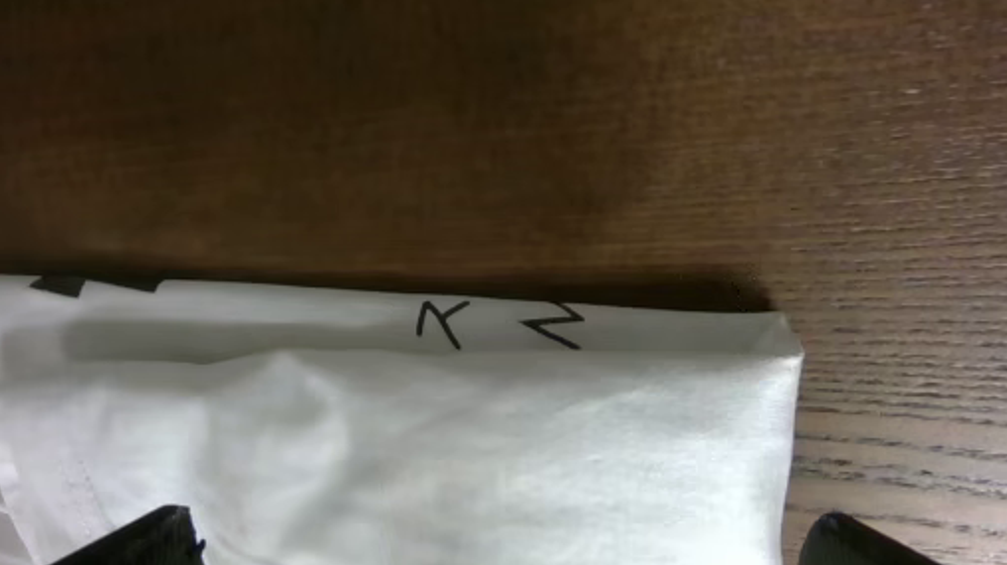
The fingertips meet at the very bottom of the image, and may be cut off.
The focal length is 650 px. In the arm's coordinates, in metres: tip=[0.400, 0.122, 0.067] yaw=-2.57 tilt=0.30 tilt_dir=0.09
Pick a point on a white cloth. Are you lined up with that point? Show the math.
White cloth: at (678, 379)
Spot straight below the gripper: (561, 404)
Gap right in the image ≈ 0.024 m
Gap up in the image ≈ 0.008 m
Image right, in the arm's axes = (cos(yaw), sin(yaw)) = (cos(-2.57), sin(-2.57)) = (-0.841, -0.541)
Image up, in the arm's axes = (-sin(yaw), cos(yaw)) = (0.541, -0.841)
Move = gap right · image right + gap up · image up = 0.024 · (-0.841, -0.541) + 0.008 · (0.541, -0.841) = (-0.016, -0.020) m
New position = tip + move = (0.400, 0.122) + (-0.016, -0.020) = (0.384, 0.102) m
Length of the move = √((-0.016)² + (-0.020)²) = 0.026 m
Lined up (within 0.02 m)? 0.026 ≥ 0.02, so no
